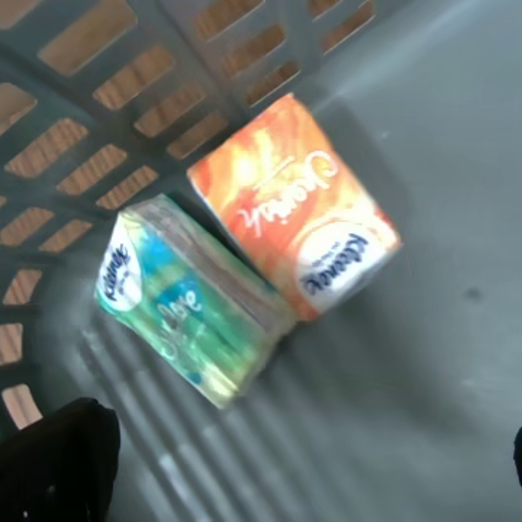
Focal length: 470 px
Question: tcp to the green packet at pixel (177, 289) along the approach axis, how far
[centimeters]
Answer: 7.7 cm

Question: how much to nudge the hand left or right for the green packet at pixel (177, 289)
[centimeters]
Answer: 4.8 cm to the left

